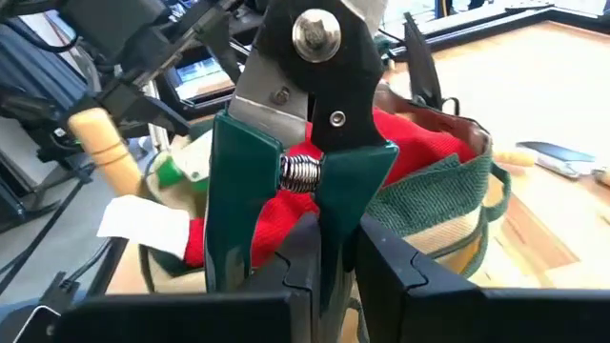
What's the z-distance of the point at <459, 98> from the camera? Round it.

0.44m

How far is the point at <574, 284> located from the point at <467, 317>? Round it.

0.24m

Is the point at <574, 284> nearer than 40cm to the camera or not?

yes

